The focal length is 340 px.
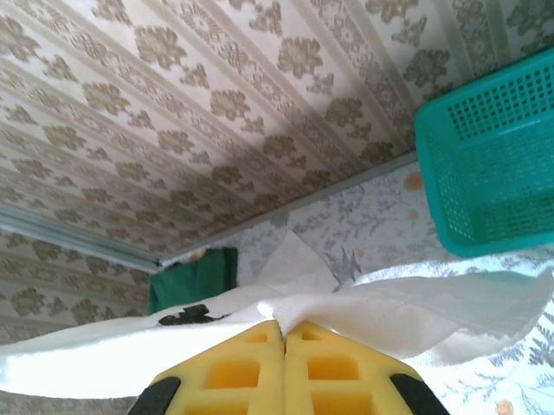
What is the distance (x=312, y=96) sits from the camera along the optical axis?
1.788 ft

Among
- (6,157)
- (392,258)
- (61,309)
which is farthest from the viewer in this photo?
(61,309)

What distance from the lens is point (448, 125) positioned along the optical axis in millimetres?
553

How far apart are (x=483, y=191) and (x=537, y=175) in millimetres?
73

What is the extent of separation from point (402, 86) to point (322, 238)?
323 millimetres

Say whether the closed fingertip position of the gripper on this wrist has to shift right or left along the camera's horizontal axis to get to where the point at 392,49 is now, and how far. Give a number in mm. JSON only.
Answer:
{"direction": "right", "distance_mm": 160}

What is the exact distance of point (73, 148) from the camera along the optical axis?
631 millimetres

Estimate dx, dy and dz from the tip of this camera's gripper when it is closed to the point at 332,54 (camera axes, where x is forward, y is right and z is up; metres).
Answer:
(0.389, 0.075, 0.254)

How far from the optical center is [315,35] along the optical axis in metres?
0.455

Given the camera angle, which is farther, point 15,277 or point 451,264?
point 15,277

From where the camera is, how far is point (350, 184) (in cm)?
72.0

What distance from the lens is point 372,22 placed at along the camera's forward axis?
44.2 centimetres

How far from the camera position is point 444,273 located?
0.527 m

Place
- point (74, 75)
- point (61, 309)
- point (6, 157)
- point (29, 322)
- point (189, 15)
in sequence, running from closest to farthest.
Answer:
point (189, 15) → point (74, 75) → point (6, 157) → point (29, 322) → point (61, 309)

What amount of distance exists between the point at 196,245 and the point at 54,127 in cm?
48.7

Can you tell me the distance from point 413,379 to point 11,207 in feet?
3.260

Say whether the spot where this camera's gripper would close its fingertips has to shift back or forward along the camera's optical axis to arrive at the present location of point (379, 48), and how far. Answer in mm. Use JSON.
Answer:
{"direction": "forward", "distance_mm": 382}

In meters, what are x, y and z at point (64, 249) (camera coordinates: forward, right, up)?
(0.896, -0.576, -0.113)

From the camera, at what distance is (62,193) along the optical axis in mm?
757

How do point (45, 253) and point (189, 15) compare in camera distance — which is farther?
point (45, 253)

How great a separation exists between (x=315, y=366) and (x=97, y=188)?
795 millimetres

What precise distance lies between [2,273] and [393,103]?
3.006ft

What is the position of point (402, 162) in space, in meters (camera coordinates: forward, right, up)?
(0.662, 0.242, 0.087)

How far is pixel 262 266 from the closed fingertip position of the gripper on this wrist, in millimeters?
685

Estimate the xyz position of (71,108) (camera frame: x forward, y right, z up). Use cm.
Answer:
(55.0, -34.2, 16.2)

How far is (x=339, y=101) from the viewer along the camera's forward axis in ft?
1.829

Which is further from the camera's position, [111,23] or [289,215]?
[289,215]
